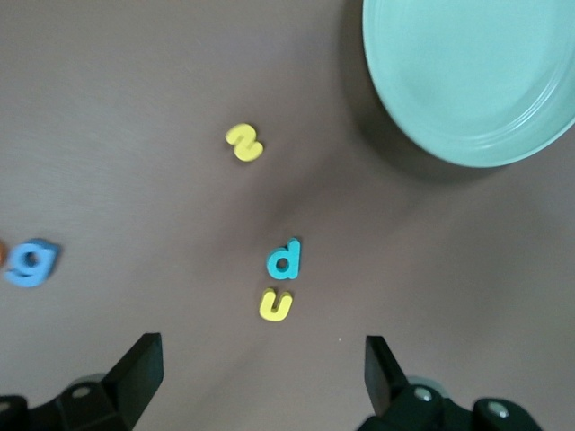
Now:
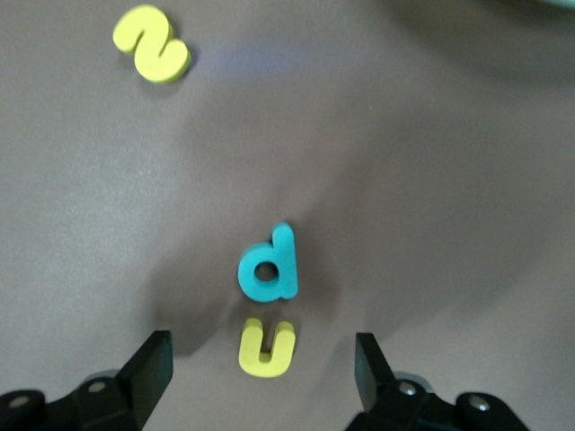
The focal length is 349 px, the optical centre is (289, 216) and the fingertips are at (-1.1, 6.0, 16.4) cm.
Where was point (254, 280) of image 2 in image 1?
[275, 267]
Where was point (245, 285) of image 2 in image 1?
[270, 269]
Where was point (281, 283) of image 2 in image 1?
[289, 270]
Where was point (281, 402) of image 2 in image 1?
[278, 336]
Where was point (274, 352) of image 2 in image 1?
[279, 307]
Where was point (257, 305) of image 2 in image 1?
[274, 280]
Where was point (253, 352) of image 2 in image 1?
[268, 306]
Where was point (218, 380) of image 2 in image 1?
[244, 322]
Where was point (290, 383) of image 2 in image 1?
[286, 325]
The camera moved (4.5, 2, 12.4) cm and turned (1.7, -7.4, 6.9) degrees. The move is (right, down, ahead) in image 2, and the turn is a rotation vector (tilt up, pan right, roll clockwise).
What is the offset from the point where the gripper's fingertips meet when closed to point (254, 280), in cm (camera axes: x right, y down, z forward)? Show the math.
Match in image 1: (275, 267)
Lens distortion: small
Corrected for the turn = (275, 267) rotated by (-1.7, 7.4, -6.9) degrees = (327, 276)
Disparity in x = 327 − 254 = 73 px
Pixels from centre = 327 − 289 = 38 px
Depth = (focal length × move right − pixels from centre × move ahead) ÷ disparity = (349 × 4.5 − 38 × 12.4) ÷ 73 = (1570.5 − 471.2) ÷ 73 = 1099.3 ÷ 73 = 15.1 cm
Right of the camera = (x − centre x) × depth ÷ focal length = (254 − 289) × 15.1 ÷ 349 = -1.5 cm
Down from the camera = (y − centre y) × depth ÷ focal length = (280 − 216) × 15.1 ÷ 349 = 2.8 cm
Offset = (right, down, depth) − fingertips = (-1.5, 2.8, 15.1) − (-1.1, 6.0, 16.4) = (-0.4, -3.2, -1.3) cm
Is that point where the fingertips would close? no
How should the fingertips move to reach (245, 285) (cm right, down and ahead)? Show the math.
Match in image 1: (270, 269)
Lens distortion: small
Corrected for the turn = (270, 269) rotated by (-1.7, 7.4, -6.9) degrees = (322, 279)
Disparity in x = 322 − 245 = 77 px
Pixels from centre = 322 − 289 = 33 px
Depth = (focal length × move right − pixels from centre × move ahead) ÷ disparity = (349 × 4.5 − 33 × 12.4) ÷ 77 = (1570.5 − 409.2) ÷ 77 = 1161.3 ÷ 77 = 15.1 cm
Right of the camera = (x − centre x) × depth ÷ focal length = (245 − 289) × 15.1 ÷ 349 = -1.9 cm
Down from the camera = (y − centre y) × depth ÷ focal length = (285 − 216) × 15.1 ÷ 349 = 3.0 cm
Offset = (right, down, depth) − fingertips = (-1.9, 3.0, 15.1) − (-1.1, 6.0, 16.4) = (-0.8, -3.0, -1.3) cm
Is that point where the fingertips would close? no
